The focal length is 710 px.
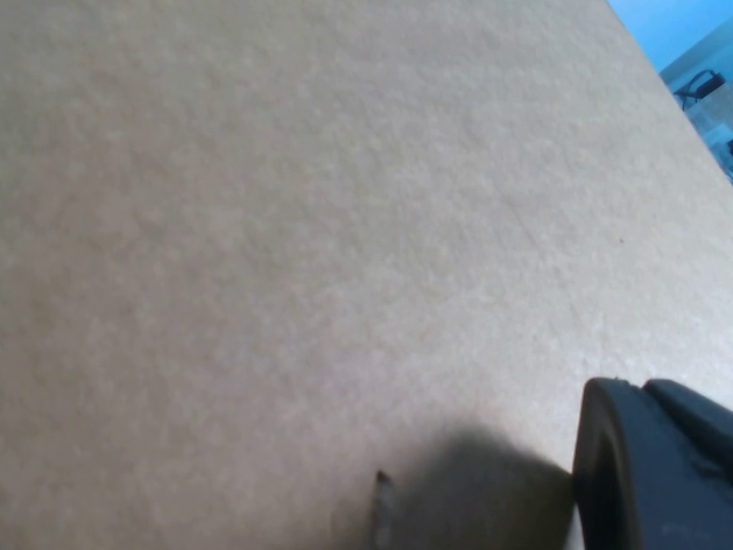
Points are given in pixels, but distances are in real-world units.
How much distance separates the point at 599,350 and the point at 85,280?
100 millimetres

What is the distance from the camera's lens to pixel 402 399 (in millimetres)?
101

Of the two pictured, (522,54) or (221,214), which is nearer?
(221,214)

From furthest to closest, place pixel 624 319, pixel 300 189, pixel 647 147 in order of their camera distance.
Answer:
pixel 647 147, pixel 624 319, pixel 300 189

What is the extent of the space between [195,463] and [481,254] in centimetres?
7.1

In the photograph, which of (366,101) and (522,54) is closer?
(366,101)

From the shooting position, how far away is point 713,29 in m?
1.023

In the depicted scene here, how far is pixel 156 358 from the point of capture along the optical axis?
80mm

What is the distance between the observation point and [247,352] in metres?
0.088

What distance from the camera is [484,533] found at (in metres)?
0.098

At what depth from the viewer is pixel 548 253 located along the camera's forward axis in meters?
0.146

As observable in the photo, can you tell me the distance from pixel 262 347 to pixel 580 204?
0.103 meters

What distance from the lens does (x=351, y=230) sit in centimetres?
11.1

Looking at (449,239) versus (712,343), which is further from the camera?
(712,343)

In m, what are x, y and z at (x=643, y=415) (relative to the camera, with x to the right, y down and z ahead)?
(0.039, 0.020, 0.100)

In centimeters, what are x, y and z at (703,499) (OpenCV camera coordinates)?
(3.8, 2.5, 7.9)

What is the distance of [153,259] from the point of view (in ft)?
0.281

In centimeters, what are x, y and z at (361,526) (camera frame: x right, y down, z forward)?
(-0.1, 3.1, 8.7)

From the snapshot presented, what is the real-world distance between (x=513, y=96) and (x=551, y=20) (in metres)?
0.058

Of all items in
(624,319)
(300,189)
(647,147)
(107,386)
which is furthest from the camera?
(647,147)

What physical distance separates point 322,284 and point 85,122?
3.7cm

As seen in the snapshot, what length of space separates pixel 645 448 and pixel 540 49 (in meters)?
0.136

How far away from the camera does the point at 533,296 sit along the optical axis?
0.443 feet
